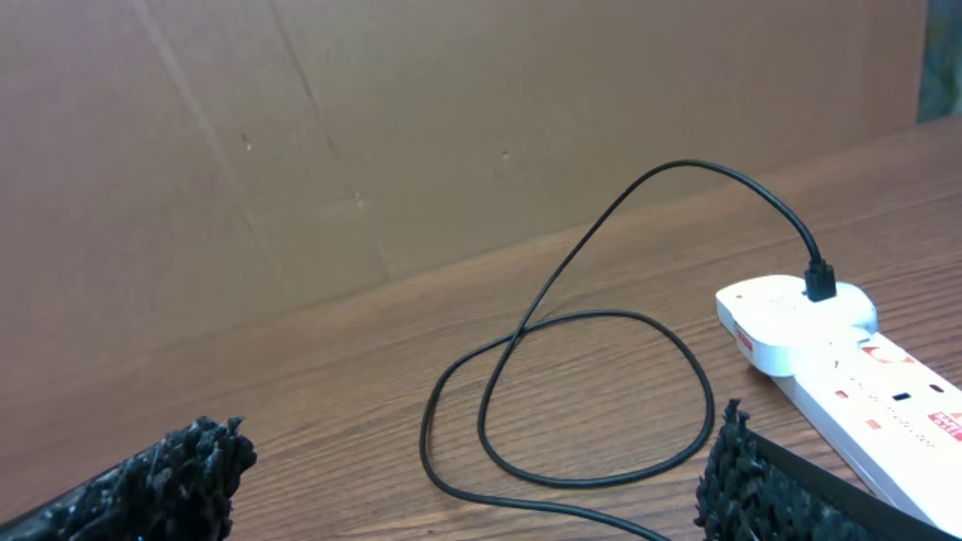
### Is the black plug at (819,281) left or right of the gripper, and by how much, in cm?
18.5 centimetres right

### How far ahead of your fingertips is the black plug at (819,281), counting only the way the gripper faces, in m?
Roughly 0.165 metres

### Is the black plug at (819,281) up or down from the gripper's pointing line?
Down

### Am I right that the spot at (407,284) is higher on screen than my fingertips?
Yes

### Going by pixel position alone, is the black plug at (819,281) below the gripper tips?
No

